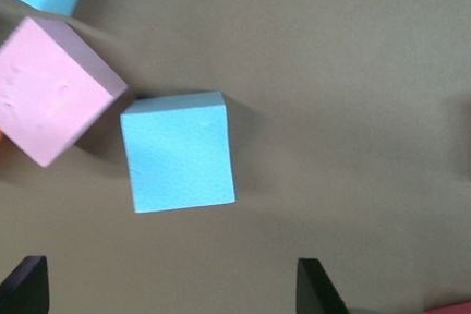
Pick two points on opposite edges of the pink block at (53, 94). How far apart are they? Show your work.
Real span ~ 6.5 cm
Edge pixels: (1, 47), (89, 127)
Apparent span = sqrt((89 - 1)**2 + (127 - 47)**2) = 119 px
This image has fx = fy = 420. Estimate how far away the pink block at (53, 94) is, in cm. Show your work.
Distance from the camera = focal length * real span / apparent span = 420 * 6.5 / 119 = 22.9 cm
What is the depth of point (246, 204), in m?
0.315
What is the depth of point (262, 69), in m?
0.294
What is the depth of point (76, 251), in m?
0.322
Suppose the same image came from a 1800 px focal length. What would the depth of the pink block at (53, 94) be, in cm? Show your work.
Distance from the camera = focal length * real span / apparent span = 1800 * 6.5 / 119 = 98.3 cm
